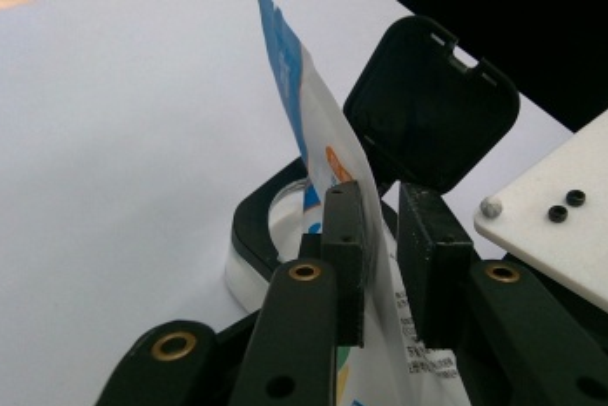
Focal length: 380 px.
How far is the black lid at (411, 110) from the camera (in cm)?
18.9
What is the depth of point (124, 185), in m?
0.25
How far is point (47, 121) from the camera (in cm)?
25.6
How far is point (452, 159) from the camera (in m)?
0.19
